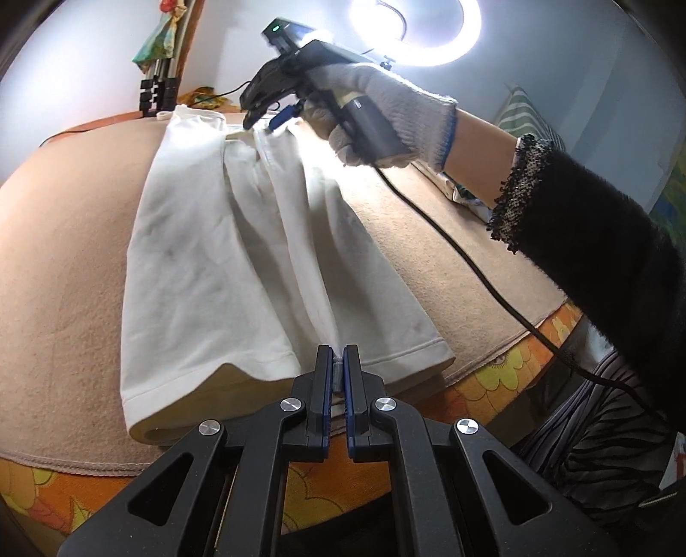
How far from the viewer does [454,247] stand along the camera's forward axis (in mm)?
297

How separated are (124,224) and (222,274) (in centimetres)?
11.0

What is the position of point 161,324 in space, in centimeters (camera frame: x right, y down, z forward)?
(-9.4, 2.1, 11.6)

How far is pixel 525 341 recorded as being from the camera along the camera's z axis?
0.230m

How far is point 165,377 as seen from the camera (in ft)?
0.325

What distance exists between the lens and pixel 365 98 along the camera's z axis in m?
0.180

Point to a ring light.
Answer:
(413, 30)

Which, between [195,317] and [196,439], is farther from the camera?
[195,317]

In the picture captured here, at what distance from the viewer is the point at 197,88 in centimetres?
38.0

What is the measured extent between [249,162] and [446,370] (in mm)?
271

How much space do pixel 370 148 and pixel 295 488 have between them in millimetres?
240

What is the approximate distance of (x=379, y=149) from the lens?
195 mm

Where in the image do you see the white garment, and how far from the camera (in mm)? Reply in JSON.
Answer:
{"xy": [240, 239], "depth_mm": 175}

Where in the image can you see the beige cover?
[56,266]

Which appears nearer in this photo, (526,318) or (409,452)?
(409,452)

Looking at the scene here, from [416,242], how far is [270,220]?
0.492 ft

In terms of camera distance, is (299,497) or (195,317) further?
(195,317)

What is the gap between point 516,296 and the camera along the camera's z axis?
0.284m

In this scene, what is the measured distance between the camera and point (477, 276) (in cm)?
27.3

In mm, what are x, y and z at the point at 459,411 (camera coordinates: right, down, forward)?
(82, 85, 151)
